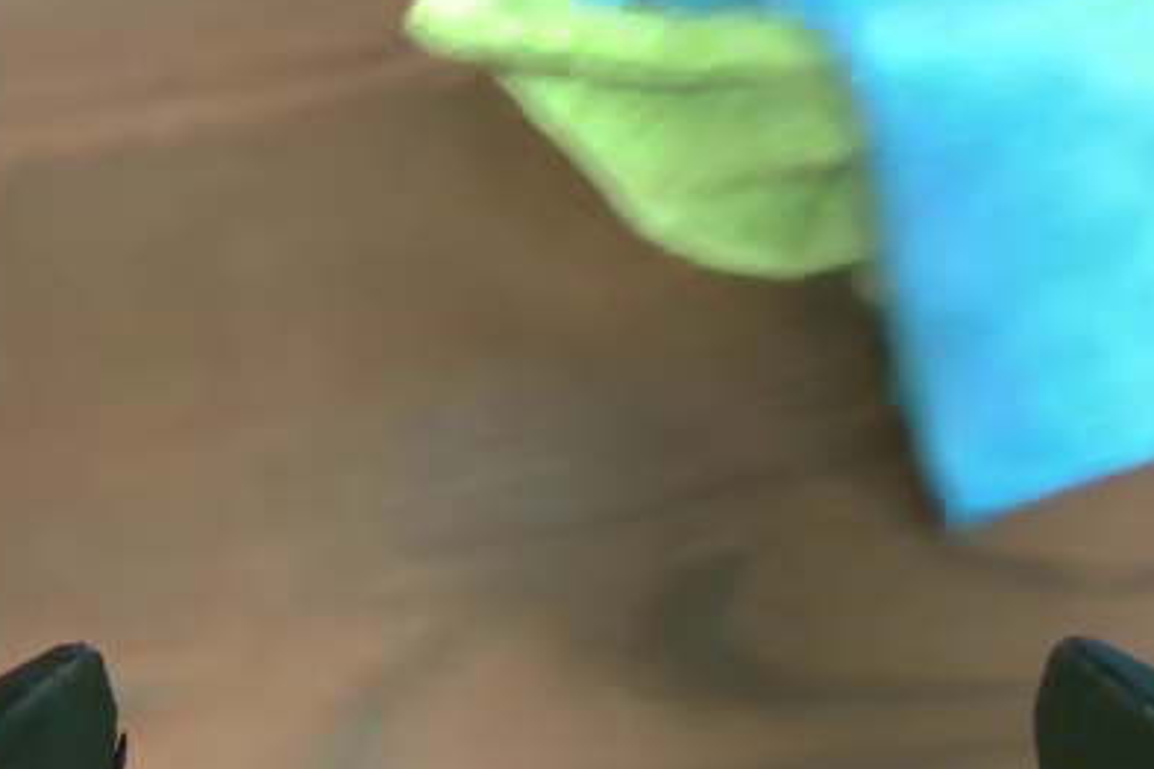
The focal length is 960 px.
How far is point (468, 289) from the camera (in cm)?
29.5
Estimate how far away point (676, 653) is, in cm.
24.8
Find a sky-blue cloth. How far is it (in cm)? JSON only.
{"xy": [1093, 239], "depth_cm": 24.6}
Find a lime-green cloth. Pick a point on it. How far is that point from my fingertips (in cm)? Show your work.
Where the fingertips would meet: pixel (559, 715), depth: about 9.5 cm
Lime-green cloth: pixel (691, 104), depth: about 27.3 cm
Ahead = object depth - fingertip depth = 27.3 - 9.5 = 17.8 cm
Right of the fingertips: about 3.8 cm
Down from the fingertips: about -11.0 cm
Straight-line distance = sqrt(ahead^2 + right^2 + down^2) = sqrt(17.8^2 + 3.8^2 + (-11.0)^2) = 21.3 cm
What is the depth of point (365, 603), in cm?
25.6
